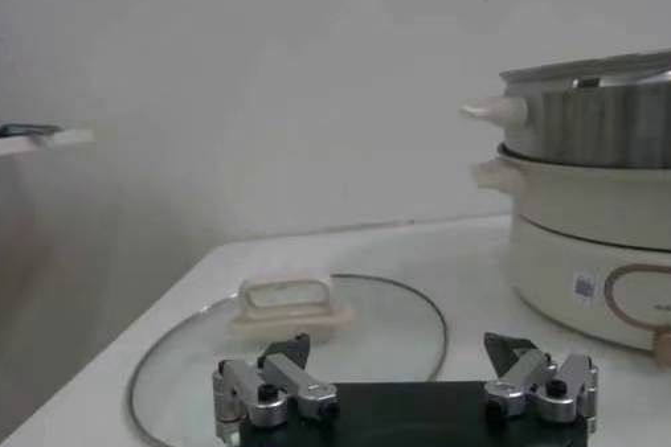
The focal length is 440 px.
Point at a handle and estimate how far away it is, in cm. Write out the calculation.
Pixel: (502, 111)
Edges: (461, 112), (527, 112)
Size in the image = 527 - 461 = 66 px
Real size ≈ 6.0 cm
Depth = focal length · real size / size in the image = 440 · 6.0 / 66 = 40.0 cm
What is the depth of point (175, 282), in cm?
79.0
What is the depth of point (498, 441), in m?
0.14
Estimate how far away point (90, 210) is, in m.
0.75
